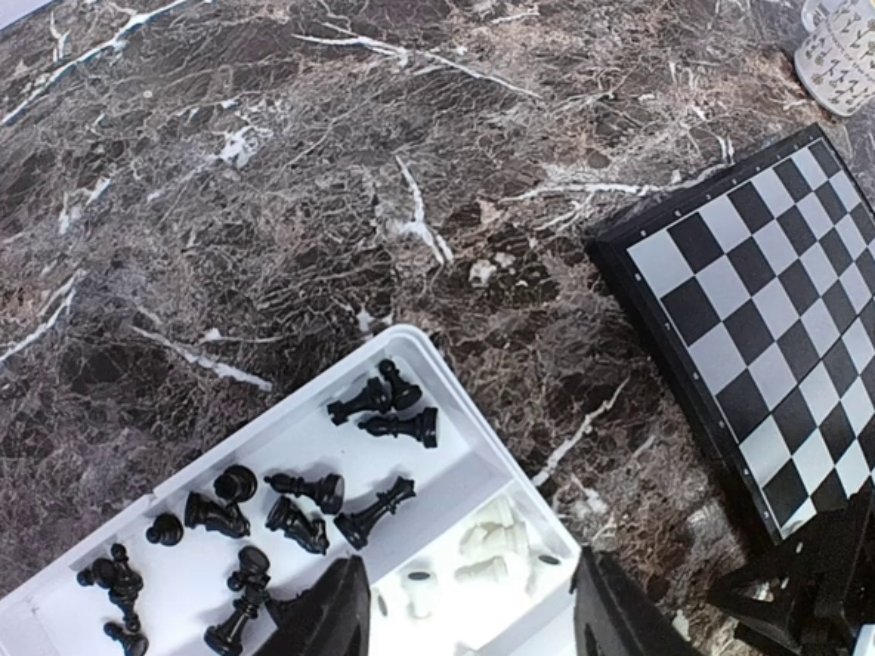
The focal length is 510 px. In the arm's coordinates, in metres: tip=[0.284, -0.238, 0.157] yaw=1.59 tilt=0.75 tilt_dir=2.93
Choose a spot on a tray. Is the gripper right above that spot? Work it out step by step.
Tray: pixel (467, 619)
Going straight down, the gripper lands at: (411, 516)
Error right in the image ≈ 0.026 m
Error up in the image ≈ -0.054 m
Image right, in the arm's axes = (cos(yaw), sin(yaw)) = (cos(1.59), sin(1.59)) = (-0.019, 1.000)
Image up, in the arm's axes = (-sin(yaw), cos(yaw)) = (-1.000, -0.019)
Move = error right × image right + error up × image up = 0.026 × (-0.019, 1.000) + (-0.054) × (-1.000, -0.019) = (0.054, 0.027) m
New position = tip + move = (0.284, -0.238) + (0.054, 0.027) = (0.338, -0.211) m
Distance to move = √(0.054² + 0.027²) = 0.060 m
Lined up (within 0.02 m)? 0.060 ≥ 0.02, so no
